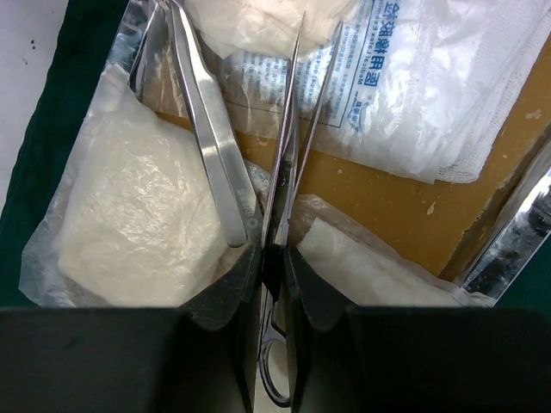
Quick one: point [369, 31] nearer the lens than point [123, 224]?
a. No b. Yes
b
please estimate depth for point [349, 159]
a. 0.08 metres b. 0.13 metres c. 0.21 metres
b
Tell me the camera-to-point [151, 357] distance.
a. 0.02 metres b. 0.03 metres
b
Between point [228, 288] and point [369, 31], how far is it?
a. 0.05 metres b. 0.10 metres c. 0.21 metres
b
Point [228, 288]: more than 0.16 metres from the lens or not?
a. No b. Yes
a
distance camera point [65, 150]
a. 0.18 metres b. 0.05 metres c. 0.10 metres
a
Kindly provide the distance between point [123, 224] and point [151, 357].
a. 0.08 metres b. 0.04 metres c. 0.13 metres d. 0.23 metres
c
